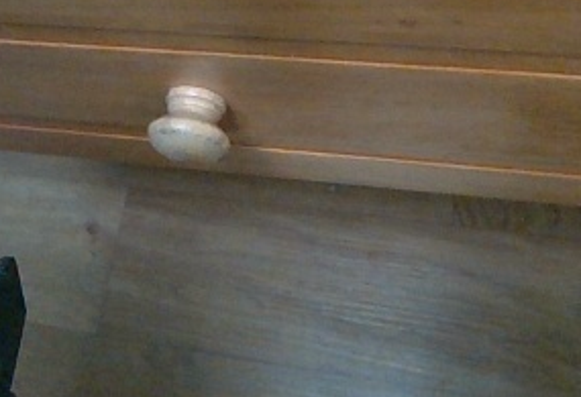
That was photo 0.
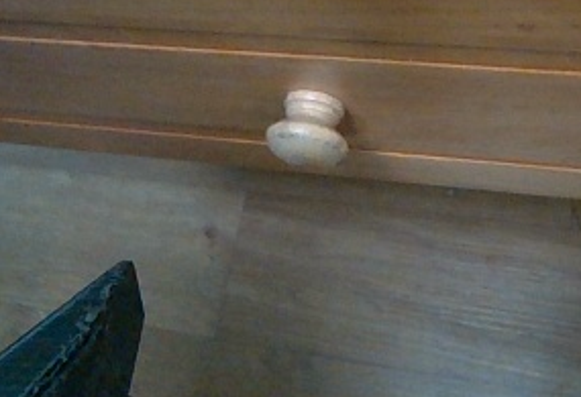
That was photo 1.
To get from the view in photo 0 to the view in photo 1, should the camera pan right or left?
left
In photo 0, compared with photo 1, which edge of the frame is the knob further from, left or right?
right
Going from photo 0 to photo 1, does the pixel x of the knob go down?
no
